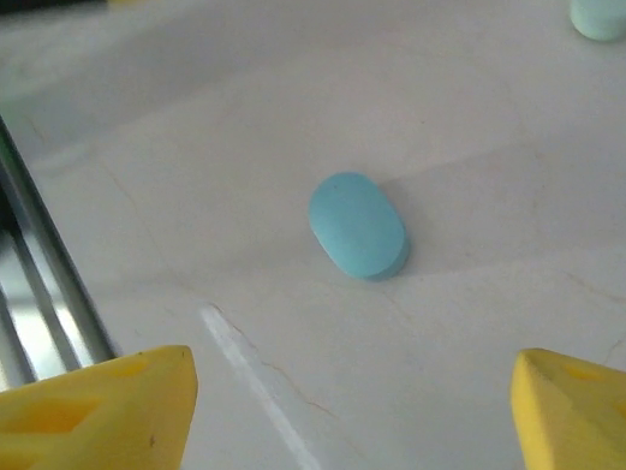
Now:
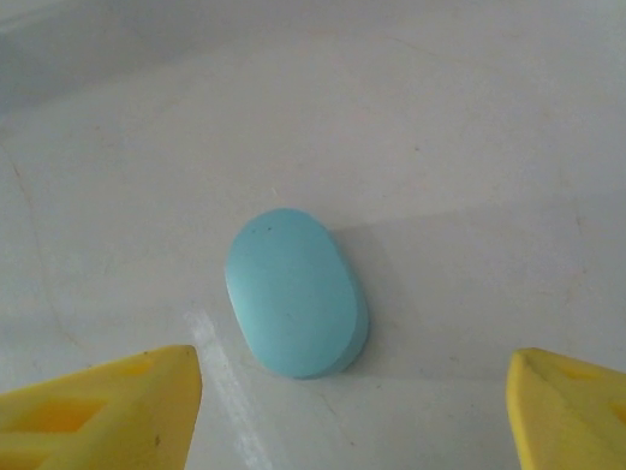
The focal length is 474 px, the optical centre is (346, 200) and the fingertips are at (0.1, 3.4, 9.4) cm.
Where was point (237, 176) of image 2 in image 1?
[298, 156]
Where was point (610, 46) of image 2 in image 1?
[546, 35]
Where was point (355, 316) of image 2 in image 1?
[402, 233]
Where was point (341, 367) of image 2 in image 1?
[395, 269]
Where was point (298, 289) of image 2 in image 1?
[362, 222]
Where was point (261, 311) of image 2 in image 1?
[339, 239]
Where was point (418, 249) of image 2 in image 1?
[435, 189]
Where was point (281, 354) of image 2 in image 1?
[355, 264]
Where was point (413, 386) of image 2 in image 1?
[444, 276]
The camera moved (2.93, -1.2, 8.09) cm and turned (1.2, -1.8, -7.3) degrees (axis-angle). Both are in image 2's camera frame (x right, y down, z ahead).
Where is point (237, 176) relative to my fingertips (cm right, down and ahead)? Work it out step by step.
Same point in image 1: (298, 156)
Lens distortion: small
With the camera's turn undone = (298, 156) rotated by (-1.2, 1.8, 7.3) degrees = (318, 161)
Disparity in x = 318 - 237 = 81 px
Pixels from centre = 318 - 346 = -28 px
Depth = (focal length · move right - pixels from centre · move ahead) / disparity = (474 · 2.93 - (-28) · 8.09) / 81 = (1388.82 - (-226.52)) / 81 = 1615.34 / 81 = 19.9 cm
Right of the camera = (x - centre x) · depth / focal length = (237 - 346) · 19.9 / 474 = -4.6 cm
Down from the camera = (y - centre y) · depth / focal length = (176 - 200) · 19.9 / 474 = -1.0 cm
Offset = (right, down, depth) - fingertips = (-4.6, -1.0, 19.9) - (0.1, 3.4, 9.4) = (-4.7, -4.4, 10.5) cm
Would closing now pinch that exact spot? no
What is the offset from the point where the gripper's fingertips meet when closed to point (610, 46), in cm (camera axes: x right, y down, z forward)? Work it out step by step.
Same point in image 1: (546, 35)
Lens distortion: small
With the camera's turn undone = (546, 35) rotated by (-1.2, 1.8, 7.3) degrees = (581, 72)
Disparity in x = 581 - 610 = -29 px
Pixels from centre = 581 - 346 = 235 px
Depth = (focal length · move right - pixels from centre · move ahead) / disparity = (474 · 2.93 - 235 · 8.09) / (-29) = (1388.82 - 1901.15) / (-29) = -512.33 / (-29) = 17.7 cm
Right of the camera ≈ 10.1 cm
Down from the camera ≈ -5.8 cm
Offset = (right, down, depth) - fingertips = (10.1, -5.8, 17.7) - (0.1, 3.4, 9.4) = (10.0, -9.2, 8.3) cm
Would closing now pinch that exact spot? no
